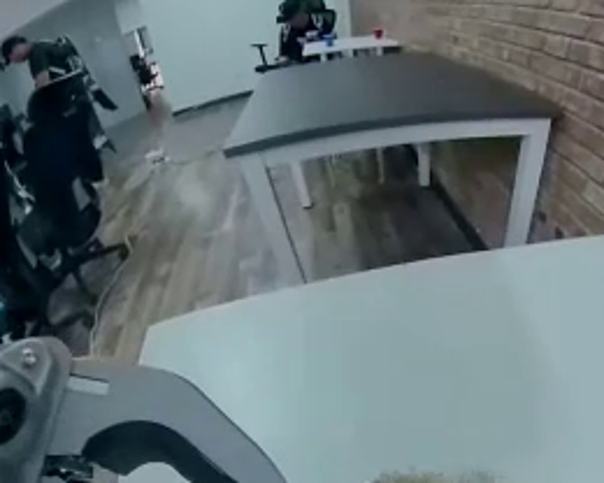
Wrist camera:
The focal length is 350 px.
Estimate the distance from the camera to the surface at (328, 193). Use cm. approximately 198.3 centimetres
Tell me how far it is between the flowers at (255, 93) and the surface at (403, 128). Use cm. flowers not found
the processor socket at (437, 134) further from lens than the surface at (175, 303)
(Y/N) not in this picture
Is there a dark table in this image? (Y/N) Y
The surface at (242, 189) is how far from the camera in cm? approximately 227.8 centimetres
